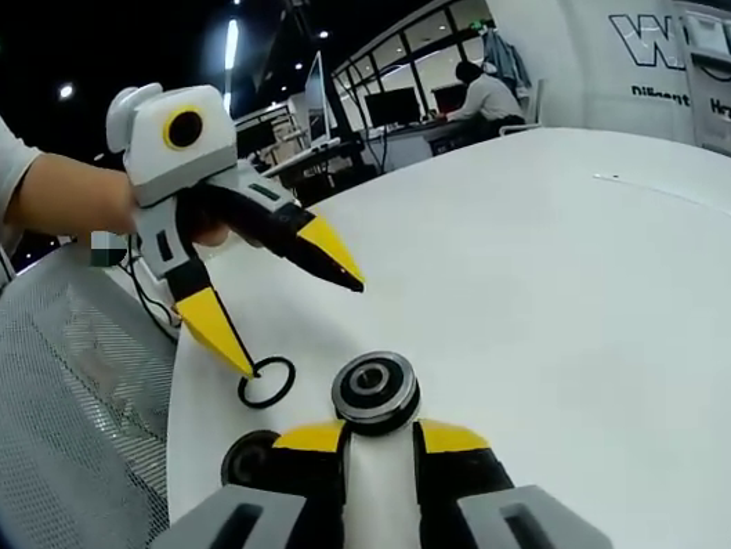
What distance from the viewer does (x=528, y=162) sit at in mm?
455

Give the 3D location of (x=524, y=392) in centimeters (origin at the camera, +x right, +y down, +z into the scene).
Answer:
(7.4, 5.4, 11.4)

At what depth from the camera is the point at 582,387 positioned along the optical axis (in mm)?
101

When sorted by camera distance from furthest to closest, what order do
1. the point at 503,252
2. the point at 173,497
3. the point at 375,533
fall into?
the point at 503,252
the point at 173,497
the point at 375,533

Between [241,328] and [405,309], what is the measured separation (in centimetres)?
15.7

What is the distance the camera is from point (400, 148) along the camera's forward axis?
208.6 cm

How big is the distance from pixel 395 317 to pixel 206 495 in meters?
0.17

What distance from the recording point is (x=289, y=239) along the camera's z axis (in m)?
0.16

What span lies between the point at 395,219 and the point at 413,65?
4029mm

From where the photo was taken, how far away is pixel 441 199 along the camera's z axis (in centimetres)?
39.4

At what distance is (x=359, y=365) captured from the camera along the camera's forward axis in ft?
0.47

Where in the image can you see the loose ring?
(267, 382)

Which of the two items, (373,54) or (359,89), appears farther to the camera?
(359,89)

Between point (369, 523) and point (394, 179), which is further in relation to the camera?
point (394, 179)

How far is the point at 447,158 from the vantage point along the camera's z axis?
660mm

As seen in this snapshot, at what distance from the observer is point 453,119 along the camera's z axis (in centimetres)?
175.4

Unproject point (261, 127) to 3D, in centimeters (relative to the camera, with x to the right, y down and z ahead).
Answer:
(-123.1, -174.1, 300.1)

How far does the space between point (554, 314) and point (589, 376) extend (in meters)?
0.05
